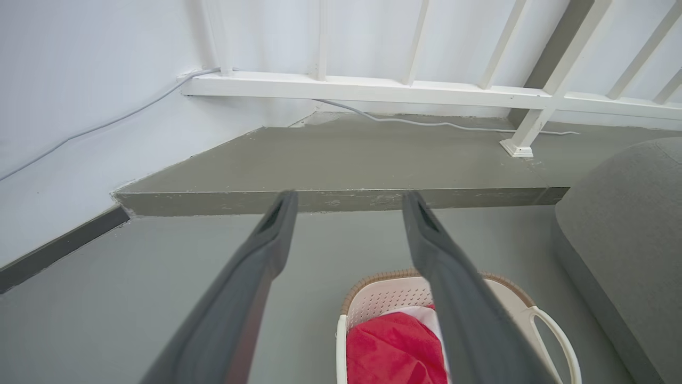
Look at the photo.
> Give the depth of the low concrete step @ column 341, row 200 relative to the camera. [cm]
59.7 cm
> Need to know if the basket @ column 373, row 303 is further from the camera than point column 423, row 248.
yes
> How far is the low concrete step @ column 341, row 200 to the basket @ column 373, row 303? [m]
0.246 m
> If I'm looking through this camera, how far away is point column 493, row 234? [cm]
61.3 cm
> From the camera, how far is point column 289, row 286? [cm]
48.9 cm
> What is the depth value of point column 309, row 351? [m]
0.416 m
